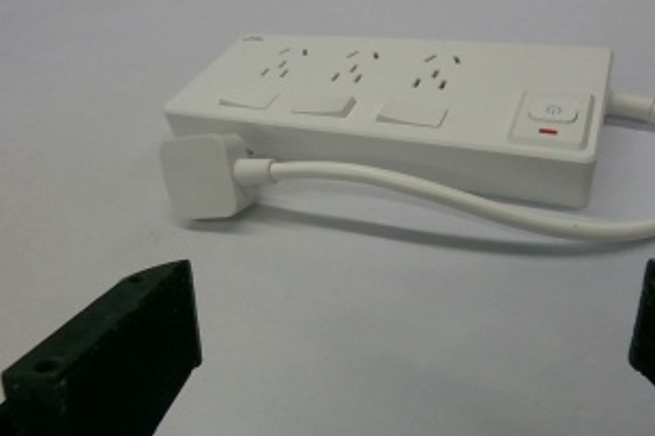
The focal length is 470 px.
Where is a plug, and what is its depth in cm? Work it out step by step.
Pixel: (198, 157)
Edge pixels: (198, 136), (216, 218)
Size in the image = sqrt((216 - 198)**2 + (218 - 136)**2) = 84 px
Physical size ~ 3.5 cm
Depth = focal length * physical size / size in the image = 470 * 3.5 / 84 = 19.6 cm
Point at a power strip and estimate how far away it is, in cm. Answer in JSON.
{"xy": [473, 117], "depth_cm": 19.7}
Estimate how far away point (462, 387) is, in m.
0.145
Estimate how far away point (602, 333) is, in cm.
14.9
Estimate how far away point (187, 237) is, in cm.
21.1
